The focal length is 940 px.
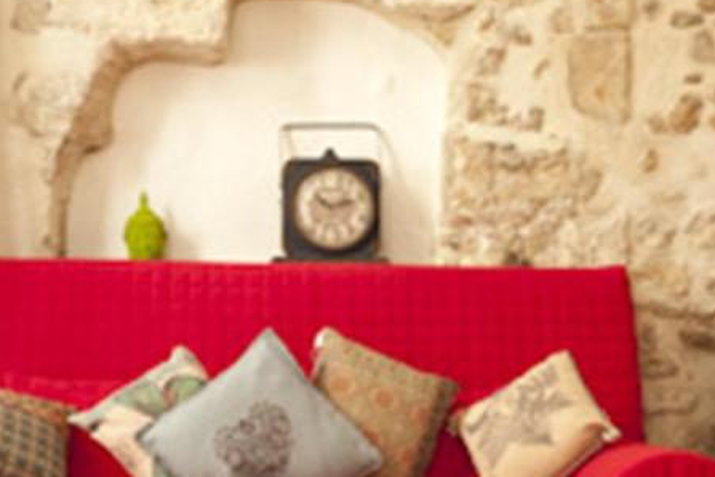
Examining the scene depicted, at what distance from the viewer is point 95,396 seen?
2.50 m

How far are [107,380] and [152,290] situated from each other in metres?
0.29

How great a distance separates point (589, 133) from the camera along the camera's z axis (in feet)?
10.0

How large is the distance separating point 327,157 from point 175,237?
56 centimetres

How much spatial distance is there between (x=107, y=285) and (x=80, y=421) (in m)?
0.47

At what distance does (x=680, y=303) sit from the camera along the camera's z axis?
3.05 m

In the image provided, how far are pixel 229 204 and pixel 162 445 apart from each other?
104 centimetres

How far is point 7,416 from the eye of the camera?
7.17 feet

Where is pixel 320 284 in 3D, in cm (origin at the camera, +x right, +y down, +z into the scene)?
(-11, 14, 272)

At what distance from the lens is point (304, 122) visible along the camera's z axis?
3083 mm

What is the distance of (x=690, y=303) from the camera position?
3051mm

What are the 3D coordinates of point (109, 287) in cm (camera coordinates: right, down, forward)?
(-71, 14, 267)

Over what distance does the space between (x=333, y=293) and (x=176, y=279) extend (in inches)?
17.8

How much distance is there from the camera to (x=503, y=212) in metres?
3.01

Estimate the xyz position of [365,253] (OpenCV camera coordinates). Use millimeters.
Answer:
(23, 52, 2941)

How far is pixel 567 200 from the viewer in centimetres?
303

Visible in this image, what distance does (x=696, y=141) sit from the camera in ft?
10.1

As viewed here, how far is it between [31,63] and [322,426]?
1494mm
